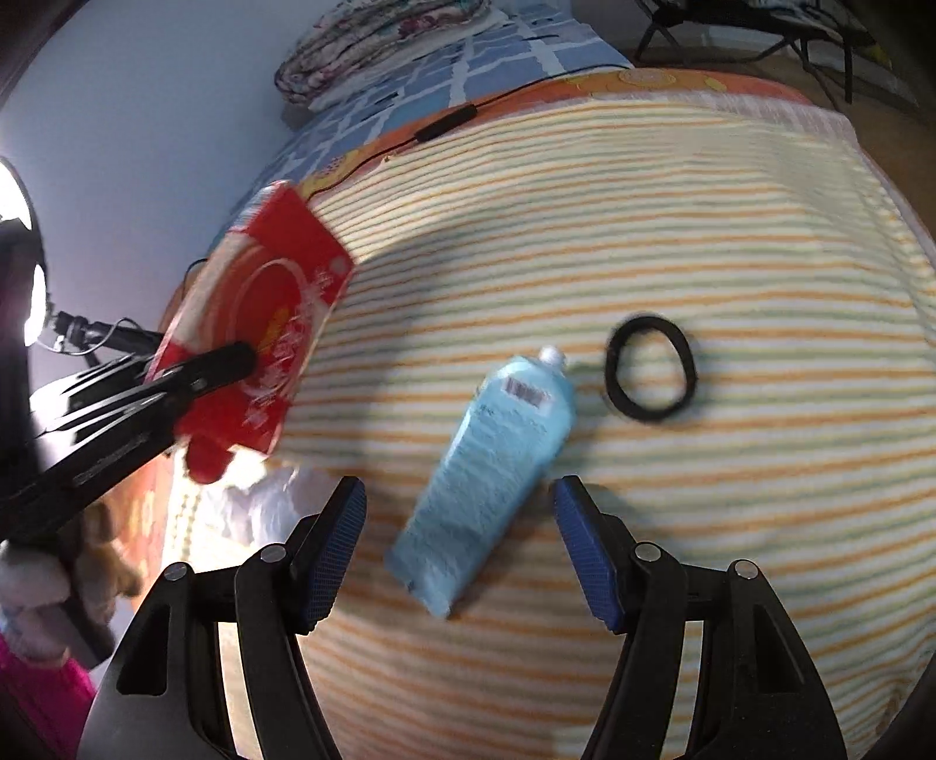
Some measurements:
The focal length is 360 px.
(1) More than 0.015 metres wide: is that true of the blue tube at (492, 468)?
Solution: Yes
